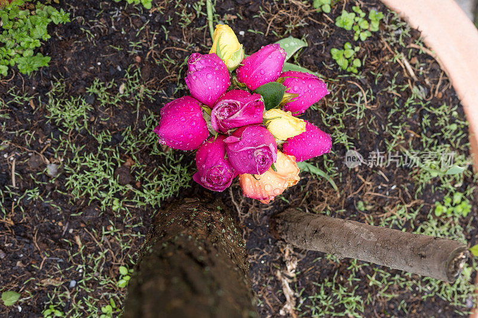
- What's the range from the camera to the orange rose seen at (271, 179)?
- approximately 30.9 centimetres
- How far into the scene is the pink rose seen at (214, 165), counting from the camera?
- approximately 29.3 centimetres
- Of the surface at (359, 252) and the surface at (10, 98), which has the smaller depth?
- the surface at (359, 252)
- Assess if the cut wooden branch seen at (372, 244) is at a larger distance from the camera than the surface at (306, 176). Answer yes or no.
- no
